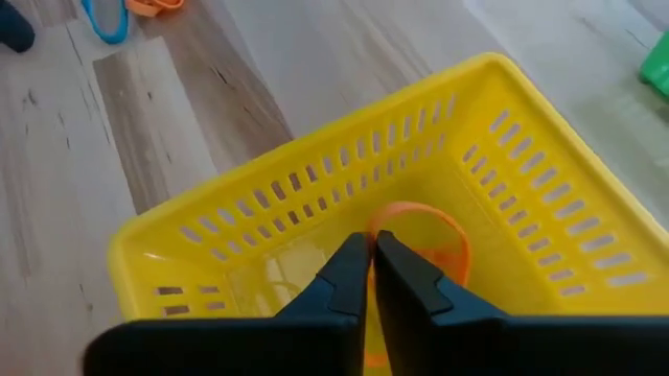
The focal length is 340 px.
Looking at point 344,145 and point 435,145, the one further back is point 435,145.
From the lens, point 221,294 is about 144 mm away.
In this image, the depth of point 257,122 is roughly 184 mm.
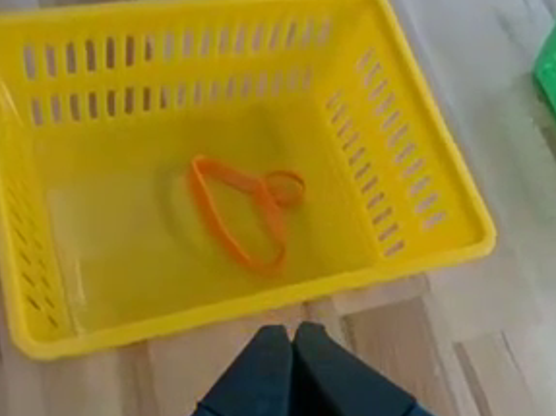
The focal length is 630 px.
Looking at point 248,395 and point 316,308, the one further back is point 316,308.
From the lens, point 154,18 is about 217 mm away.
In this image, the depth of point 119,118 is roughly 249 mm.
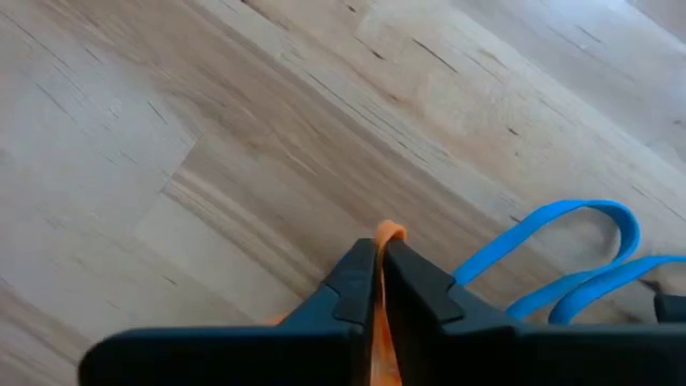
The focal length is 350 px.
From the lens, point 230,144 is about 120 mm away.
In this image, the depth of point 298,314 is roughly 60 mm.
